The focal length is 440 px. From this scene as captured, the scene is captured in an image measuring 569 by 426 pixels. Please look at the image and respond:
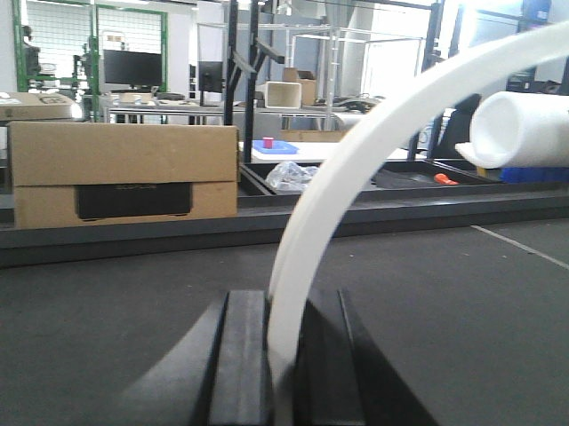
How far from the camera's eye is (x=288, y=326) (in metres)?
0.094

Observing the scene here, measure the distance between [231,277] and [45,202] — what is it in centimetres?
40.1

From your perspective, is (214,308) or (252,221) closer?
(214,308)

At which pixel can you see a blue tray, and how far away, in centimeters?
[274, 146], 240.8 centimeters

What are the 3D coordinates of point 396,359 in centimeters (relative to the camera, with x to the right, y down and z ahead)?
(19.0, 25.4, 68.0)

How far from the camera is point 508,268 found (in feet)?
3.374

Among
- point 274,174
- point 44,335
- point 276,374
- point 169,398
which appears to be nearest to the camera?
point 169,398

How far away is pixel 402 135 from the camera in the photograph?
8.9 cm

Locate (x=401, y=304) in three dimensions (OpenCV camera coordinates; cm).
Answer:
(24.4, 21.0, 84.0)

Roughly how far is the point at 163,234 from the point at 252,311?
90.5 cm

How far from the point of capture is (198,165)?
3.227 ft

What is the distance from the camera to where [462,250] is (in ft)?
3.629

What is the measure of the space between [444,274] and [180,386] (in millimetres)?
993

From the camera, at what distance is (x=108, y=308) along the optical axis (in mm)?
764

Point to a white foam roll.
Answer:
(524, 129)

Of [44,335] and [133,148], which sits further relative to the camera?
[133,148]

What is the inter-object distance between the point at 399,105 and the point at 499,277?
3.377 feet

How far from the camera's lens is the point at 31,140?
85.6 cm

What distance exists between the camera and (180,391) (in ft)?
0.237
